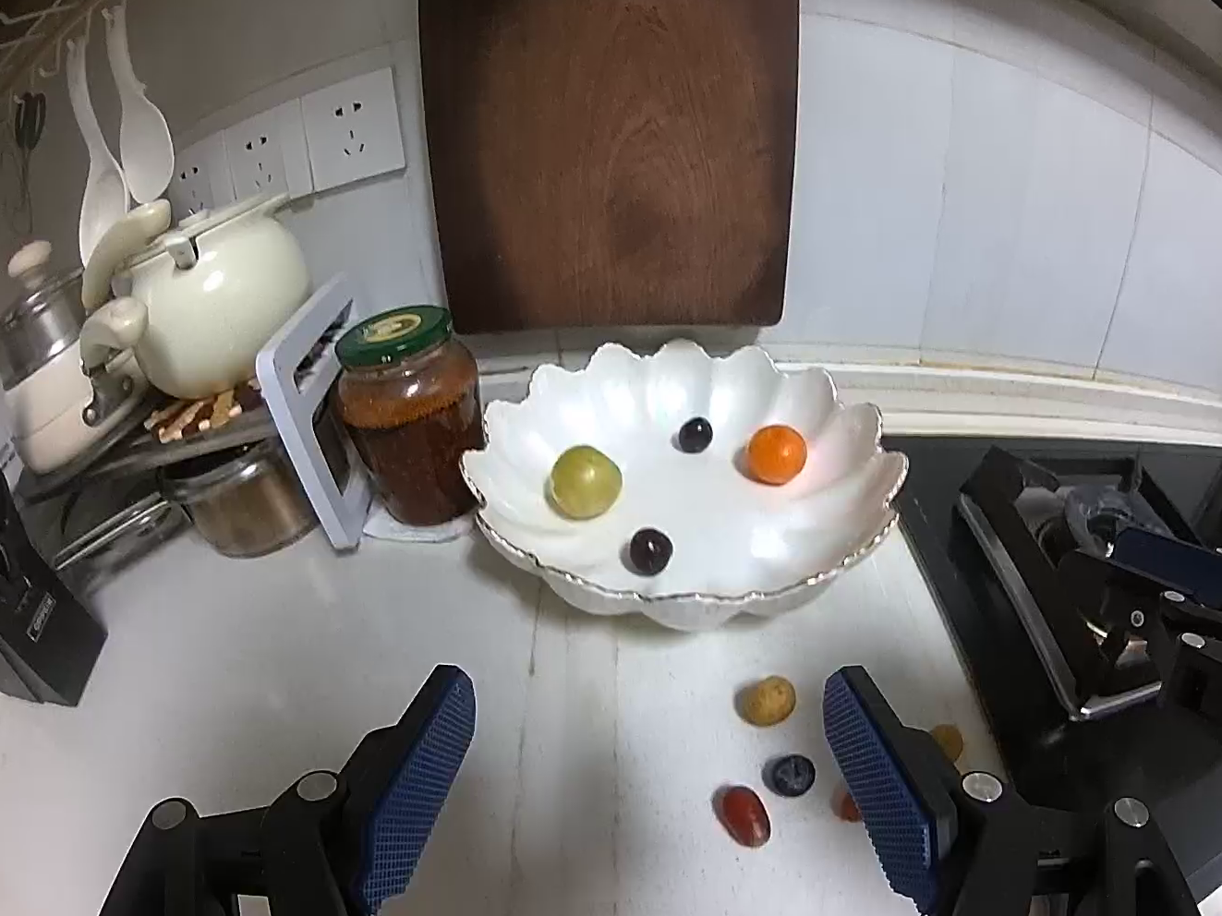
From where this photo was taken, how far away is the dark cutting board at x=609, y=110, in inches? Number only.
12.6
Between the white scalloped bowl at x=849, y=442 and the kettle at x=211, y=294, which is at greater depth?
white scalloped bowl
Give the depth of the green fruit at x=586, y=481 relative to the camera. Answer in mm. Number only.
370
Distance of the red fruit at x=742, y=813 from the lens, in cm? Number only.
23.4
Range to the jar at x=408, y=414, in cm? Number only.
33.4
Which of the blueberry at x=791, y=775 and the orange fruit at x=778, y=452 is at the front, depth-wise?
blueberry
